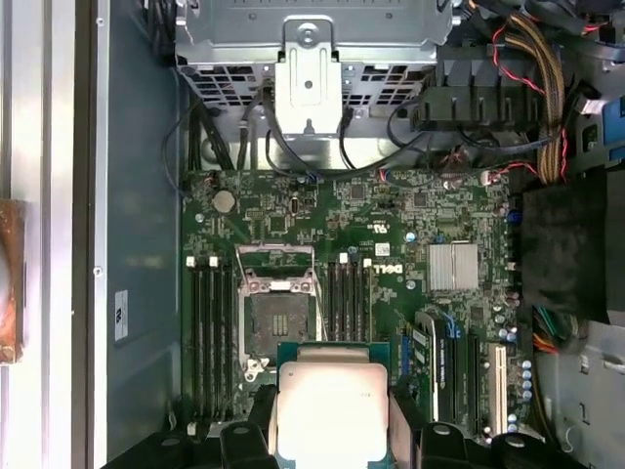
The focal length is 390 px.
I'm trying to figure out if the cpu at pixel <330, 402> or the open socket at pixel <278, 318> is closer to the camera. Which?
the cpu
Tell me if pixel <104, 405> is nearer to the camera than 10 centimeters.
no
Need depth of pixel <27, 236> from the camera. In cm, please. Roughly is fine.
~38 centimeters
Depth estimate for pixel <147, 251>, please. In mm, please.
~287 millimeters
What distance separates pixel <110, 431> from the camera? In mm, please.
~231 millimeters
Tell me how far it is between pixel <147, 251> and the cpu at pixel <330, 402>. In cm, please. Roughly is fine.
~20 centimeters
